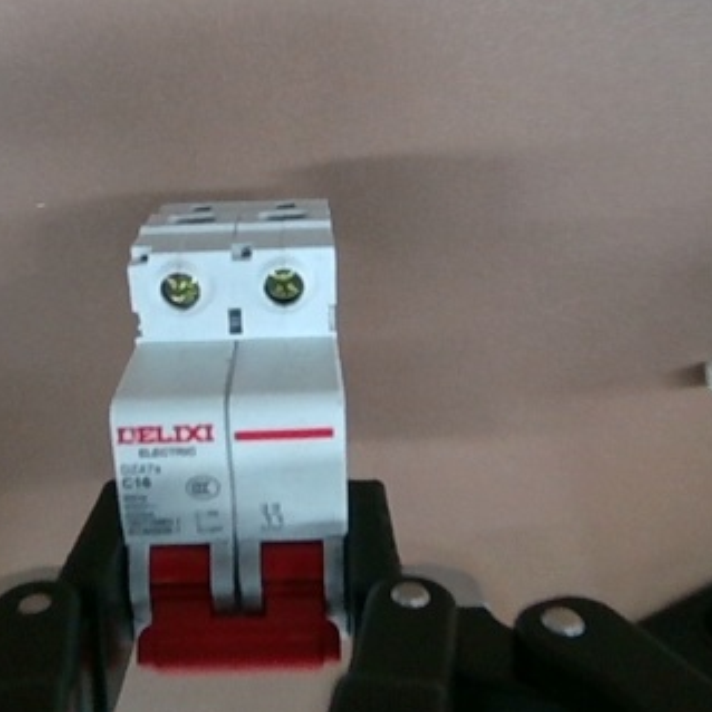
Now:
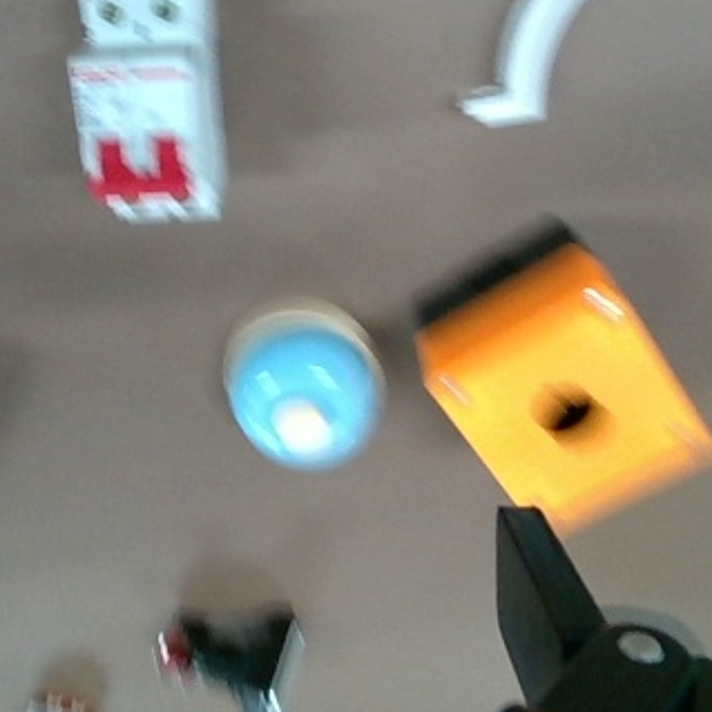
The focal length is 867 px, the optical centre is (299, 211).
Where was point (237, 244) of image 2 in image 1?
hidden
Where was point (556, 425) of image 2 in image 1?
out of view
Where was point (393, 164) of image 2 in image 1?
[600, 454]
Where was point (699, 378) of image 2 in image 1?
out of view
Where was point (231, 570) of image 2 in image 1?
out of view
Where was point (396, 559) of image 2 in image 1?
out of view
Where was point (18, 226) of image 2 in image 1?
[63, 515]
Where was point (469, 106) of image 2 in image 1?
out of view
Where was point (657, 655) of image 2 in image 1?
on the gripper
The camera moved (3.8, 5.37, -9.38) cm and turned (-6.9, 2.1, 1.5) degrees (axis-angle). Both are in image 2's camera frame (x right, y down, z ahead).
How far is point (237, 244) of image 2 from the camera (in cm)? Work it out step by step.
Match in image 1: hidden, so can't triangulate
Estimated depth ≈ 35.2 cm
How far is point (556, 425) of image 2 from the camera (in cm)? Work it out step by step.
Match in image 1: out of view, so can't triangulate
Estimated depth ≈ 31.1 cm
